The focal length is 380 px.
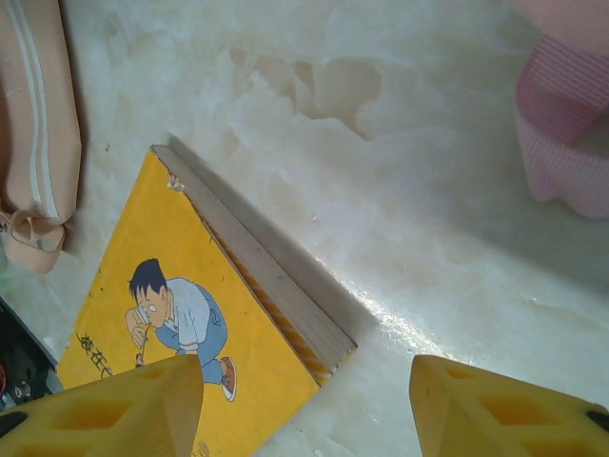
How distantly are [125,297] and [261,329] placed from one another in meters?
0.113

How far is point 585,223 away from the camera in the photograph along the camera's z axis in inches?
4.50

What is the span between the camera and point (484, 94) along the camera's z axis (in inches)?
4.83

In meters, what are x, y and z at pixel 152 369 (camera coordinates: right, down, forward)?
(-0.033, 0.030, 0.081)

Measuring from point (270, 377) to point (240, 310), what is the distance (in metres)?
0.030

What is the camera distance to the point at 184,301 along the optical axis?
19.1 centimetres

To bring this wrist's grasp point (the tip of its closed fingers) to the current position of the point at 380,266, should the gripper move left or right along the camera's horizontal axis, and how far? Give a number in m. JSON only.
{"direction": "right", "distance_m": 0.030}

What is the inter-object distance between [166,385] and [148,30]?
0.192 metres

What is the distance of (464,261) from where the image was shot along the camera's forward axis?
13.4 cm

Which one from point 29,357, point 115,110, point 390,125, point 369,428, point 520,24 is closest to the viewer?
point 520,24

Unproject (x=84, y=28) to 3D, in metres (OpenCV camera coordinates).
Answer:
(-0.133, -0.123, 0.223)

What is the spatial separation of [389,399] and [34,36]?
287mm

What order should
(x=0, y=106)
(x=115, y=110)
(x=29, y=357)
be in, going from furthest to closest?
(x=29, y=357)
(x=0, y=106)
(x=115, y=110)

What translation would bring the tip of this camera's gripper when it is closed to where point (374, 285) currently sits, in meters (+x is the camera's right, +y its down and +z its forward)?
(0.028, -0.014, 0.060)

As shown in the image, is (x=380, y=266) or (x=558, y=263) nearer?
(x=558, y=263)

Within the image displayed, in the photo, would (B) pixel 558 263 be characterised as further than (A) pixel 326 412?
No

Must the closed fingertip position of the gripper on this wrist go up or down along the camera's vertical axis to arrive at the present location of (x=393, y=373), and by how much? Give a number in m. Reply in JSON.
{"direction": "down", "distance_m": 0.023}

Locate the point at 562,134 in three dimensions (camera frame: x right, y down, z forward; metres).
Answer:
(0.076, -0.029, 0.109)

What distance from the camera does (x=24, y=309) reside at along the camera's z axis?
0.326 meters

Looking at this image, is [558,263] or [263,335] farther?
[263,335]

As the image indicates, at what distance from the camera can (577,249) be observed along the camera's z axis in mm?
116

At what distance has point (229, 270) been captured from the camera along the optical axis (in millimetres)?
161

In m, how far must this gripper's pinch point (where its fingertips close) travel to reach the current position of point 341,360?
0.062

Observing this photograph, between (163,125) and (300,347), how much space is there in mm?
139

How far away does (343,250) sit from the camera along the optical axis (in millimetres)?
158

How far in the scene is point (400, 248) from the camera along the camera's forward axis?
0.146 metres

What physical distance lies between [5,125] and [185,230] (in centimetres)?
19.3
